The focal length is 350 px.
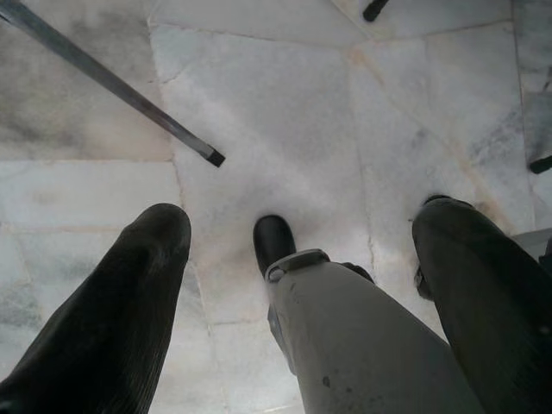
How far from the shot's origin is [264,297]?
0.606m

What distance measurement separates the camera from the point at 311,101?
0.580m

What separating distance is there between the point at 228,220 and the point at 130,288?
0.528m

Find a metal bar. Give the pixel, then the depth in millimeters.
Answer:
(111, 83), 378 millimeters

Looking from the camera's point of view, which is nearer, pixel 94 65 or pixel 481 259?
pixel 481 259

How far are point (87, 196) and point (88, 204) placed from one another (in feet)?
0.047

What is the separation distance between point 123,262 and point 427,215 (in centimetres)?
8.0

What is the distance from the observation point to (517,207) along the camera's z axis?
24.58 inches

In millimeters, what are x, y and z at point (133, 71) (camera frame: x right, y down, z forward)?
(-235, -224, 553)

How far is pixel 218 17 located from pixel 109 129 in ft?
0.832

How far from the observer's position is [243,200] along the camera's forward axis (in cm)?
58.8

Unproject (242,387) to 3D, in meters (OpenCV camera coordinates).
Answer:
(-0.064, 0.318, 0.616)

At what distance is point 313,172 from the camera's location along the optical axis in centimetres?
59.2

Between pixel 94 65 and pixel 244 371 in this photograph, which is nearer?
pixel 94 65

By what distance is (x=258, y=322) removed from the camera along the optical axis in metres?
0.608

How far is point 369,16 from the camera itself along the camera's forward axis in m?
0.562

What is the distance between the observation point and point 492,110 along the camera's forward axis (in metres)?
0.603

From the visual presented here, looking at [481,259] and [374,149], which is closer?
[481,259]
